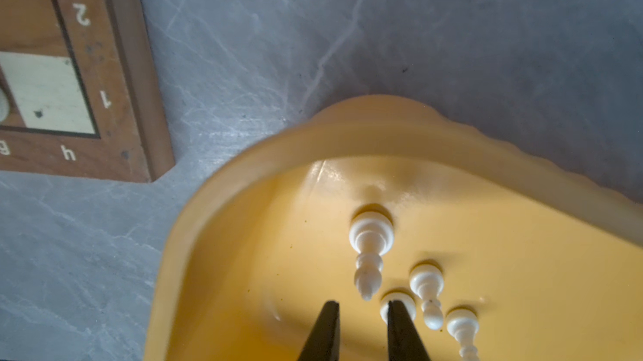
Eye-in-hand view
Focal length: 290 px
(1) Which way should I slide the crop box to centre the yellow bin near (x=630, y=321), left or right?
Solution: right
(2) If a hook dragged the white pawn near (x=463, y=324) horizontally until it lined up with the picture's centre, would it move right or left?
Solution: left
